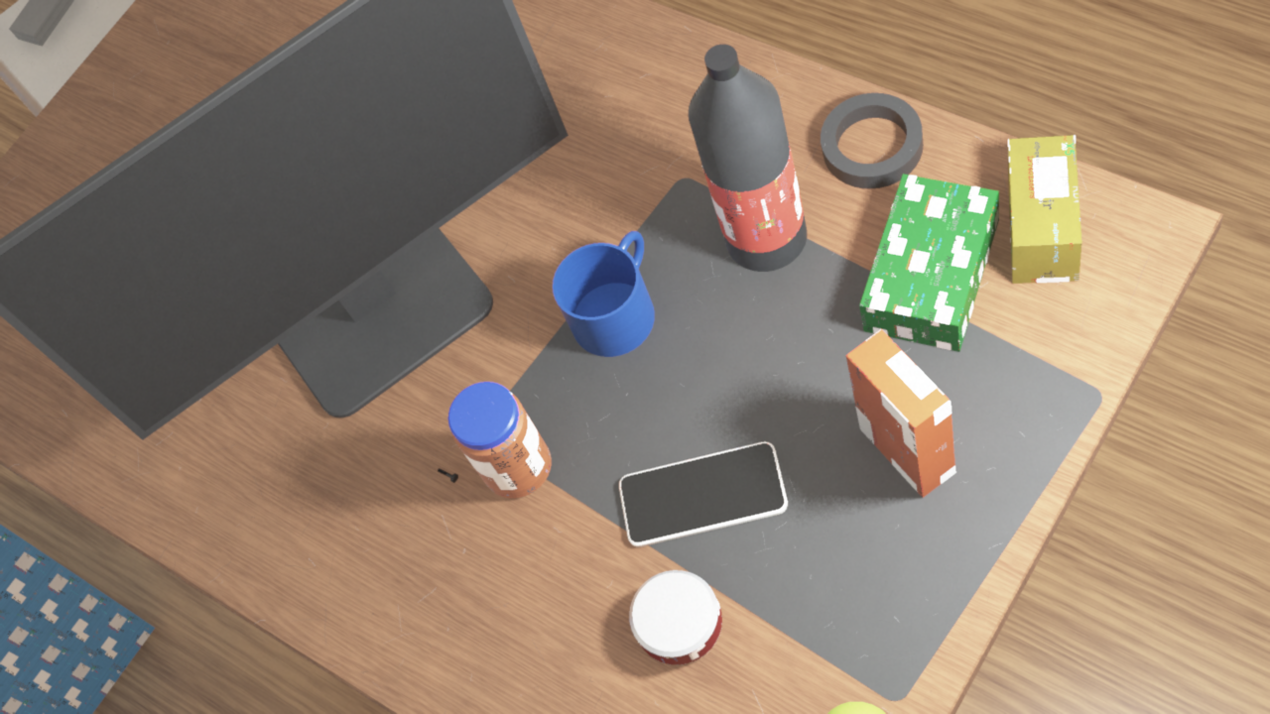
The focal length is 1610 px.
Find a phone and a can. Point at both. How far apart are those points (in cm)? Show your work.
Phone: at (702, 494), depth ≈ 159.2 cm
Can: at (676, 617), depth ≈ 151.1 cm
Gap in the image plane ≈ 11.2 cm
Depth gap = 159.2 − 151.1 = 8.1 cm
Distance = √(gap in the image plane² + depth gap²) = √(11.2² + 8.1²) = 13.8 cm
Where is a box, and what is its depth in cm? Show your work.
Location: (930, 262)
Edges: (879, 245), (982, 276)
Size in pixels = √((982 − 879)² + (276 − 245)²) = 108 px
Actual size ≈ 10.6 cm
Depth = focal length × actual size ÷ size in pixels = 1610 × 10.6 ÷ 108 = 158.0 cm
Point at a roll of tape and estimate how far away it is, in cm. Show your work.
Location: (864, 111)
Edges: (821, 141), (923, 141)
Size in pixels = 923 − 821 = 102 px
Actual size ≈ 10.9 cm
Depth = focal length × actual size ÷ size in pixels = 1610 × 10.9 ÷ 102 = 172.0 cm
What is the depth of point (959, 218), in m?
1.619
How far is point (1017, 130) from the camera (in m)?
2.591
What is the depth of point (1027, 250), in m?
1.578
